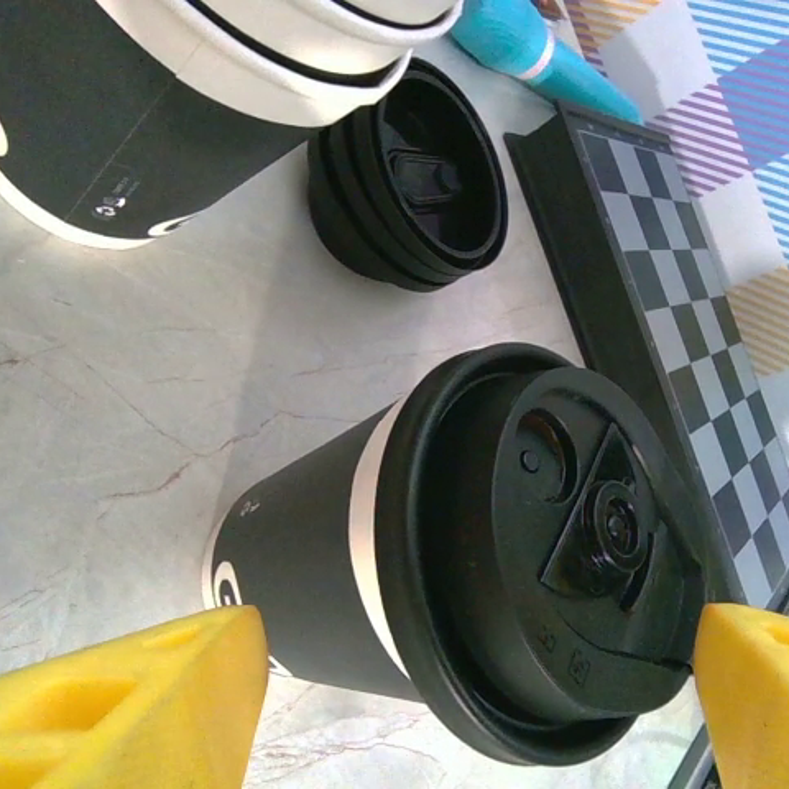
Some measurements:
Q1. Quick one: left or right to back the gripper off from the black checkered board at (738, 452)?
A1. left

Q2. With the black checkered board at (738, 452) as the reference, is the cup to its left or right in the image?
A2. left

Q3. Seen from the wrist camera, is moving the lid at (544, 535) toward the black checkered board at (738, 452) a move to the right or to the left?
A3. right

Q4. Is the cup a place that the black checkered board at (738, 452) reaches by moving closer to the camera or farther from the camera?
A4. closer

